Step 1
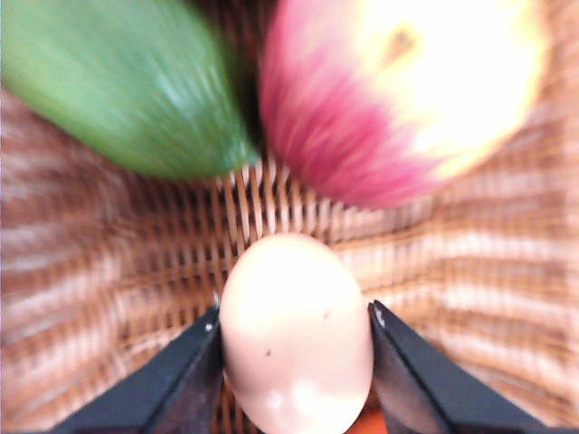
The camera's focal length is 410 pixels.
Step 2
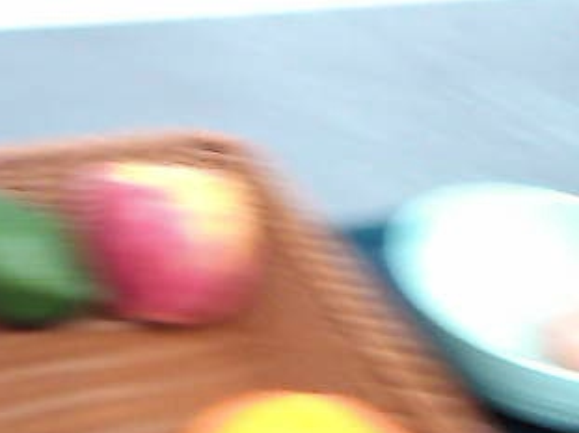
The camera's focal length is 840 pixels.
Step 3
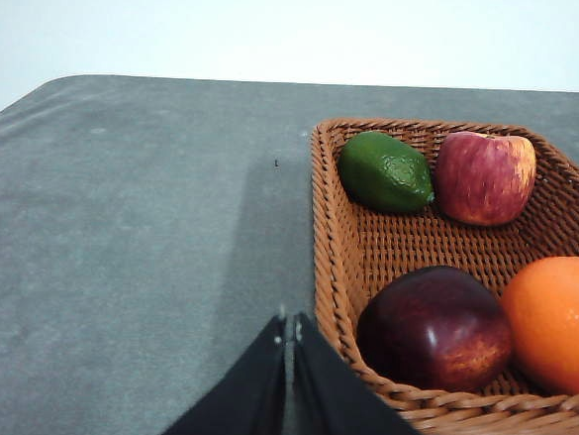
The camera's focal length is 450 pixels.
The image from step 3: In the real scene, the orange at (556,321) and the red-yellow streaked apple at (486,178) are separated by 0.140 metres, point to point.
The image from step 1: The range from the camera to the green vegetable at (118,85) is 0.105 metres.
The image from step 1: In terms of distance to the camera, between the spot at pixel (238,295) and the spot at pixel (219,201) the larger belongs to the spot at pixel (219,201).
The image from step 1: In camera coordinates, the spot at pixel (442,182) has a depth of 0.115 metres.
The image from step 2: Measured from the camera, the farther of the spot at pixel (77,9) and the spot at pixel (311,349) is the spot at pixel (77,9).
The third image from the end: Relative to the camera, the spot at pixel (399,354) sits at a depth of 0.093 metres.
